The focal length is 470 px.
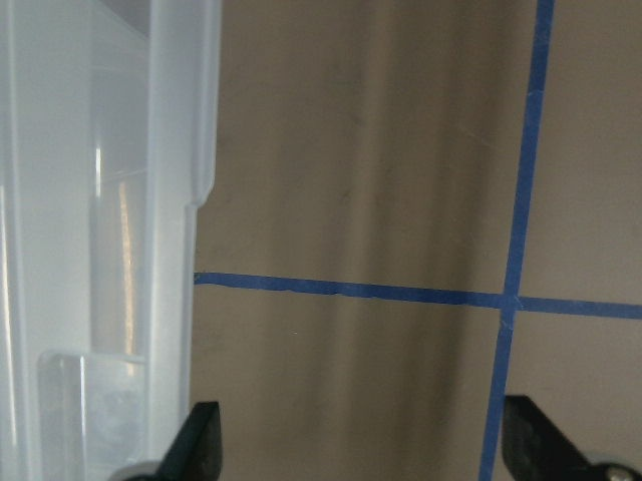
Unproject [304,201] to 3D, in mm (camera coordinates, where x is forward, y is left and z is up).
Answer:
(315, 13, 26)

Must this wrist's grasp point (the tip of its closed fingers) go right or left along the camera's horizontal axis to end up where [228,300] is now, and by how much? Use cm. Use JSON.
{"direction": "left", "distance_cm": 8.0}

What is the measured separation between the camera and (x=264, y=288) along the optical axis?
329mm

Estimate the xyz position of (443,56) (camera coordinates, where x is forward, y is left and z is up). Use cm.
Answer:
(29.0, -7.5, 11.4)

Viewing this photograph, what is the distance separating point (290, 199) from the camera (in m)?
0.32

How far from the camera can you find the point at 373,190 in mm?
309

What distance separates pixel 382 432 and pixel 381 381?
4.0cm

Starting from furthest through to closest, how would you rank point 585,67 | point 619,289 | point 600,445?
1. point 600,445
2. point 619,289
3. point 585,67

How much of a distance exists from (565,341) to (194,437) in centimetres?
27.7

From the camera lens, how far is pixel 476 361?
32.4 centimetres

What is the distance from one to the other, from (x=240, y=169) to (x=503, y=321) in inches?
8.10

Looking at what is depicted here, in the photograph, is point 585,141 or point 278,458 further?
point 278,458

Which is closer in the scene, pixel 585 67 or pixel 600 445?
pixel 585 67

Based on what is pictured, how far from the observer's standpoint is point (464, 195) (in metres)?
0.30

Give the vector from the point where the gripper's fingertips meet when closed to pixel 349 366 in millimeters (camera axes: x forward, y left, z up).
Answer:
(174, -7, -32)

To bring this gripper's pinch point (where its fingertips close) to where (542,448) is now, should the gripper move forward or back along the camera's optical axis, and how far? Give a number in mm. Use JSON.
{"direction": "back", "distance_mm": 42}

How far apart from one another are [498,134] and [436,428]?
20.9 centimetres

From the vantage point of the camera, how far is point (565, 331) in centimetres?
31.4

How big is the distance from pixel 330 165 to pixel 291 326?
0.12 m

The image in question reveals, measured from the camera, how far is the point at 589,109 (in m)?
0.29

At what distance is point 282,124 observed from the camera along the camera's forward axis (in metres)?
0.31

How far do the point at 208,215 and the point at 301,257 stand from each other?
0.232 feet

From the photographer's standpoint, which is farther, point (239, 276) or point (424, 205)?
point (239, 276)

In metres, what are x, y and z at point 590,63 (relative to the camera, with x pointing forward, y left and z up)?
(0.282, -0.163, 0.108)

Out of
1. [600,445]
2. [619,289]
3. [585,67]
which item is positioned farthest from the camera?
[600,445]

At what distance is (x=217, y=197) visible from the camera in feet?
1.05

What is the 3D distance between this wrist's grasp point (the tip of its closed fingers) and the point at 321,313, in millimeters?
169
